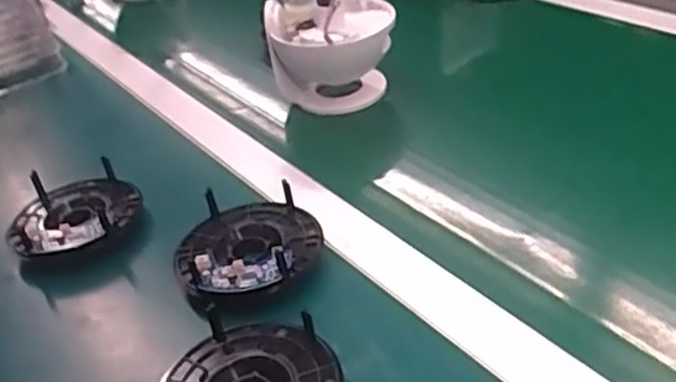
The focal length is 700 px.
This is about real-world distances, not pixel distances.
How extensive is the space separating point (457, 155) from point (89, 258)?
0.780 m

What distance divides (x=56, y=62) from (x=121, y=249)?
1.326 ft

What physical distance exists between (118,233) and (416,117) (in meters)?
0.696

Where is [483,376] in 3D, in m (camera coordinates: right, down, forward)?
(0.080, 0.102, 0.383)

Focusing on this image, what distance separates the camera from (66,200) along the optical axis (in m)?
0.557

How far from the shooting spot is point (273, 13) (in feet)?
2.198

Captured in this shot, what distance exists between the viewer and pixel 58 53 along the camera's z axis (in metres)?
0.808

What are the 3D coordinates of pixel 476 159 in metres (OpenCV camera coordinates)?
(0.234, -0.053, 1.181)

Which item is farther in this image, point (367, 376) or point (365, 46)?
point (365, 46)

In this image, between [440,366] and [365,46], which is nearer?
[440,366]

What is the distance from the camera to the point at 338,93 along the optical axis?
2.296ft

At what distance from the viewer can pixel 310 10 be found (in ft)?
2.168

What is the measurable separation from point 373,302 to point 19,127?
53.5 centimetres

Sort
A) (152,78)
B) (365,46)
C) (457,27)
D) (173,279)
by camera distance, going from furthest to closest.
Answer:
(457,27) > (152,78) > (365,46) > (173,279)

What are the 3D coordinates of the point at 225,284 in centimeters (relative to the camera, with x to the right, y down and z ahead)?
(-7.1, 5.9, 44.2)

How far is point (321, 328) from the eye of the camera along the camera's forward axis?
0.429m

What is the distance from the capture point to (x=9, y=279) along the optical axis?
517mm

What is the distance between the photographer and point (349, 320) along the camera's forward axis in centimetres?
43.0

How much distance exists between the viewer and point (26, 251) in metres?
0.506

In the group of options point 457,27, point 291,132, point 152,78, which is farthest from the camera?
point 457,27

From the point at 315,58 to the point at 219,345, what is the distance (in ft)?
1.015

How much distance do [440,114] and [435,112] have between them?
0.039 ft
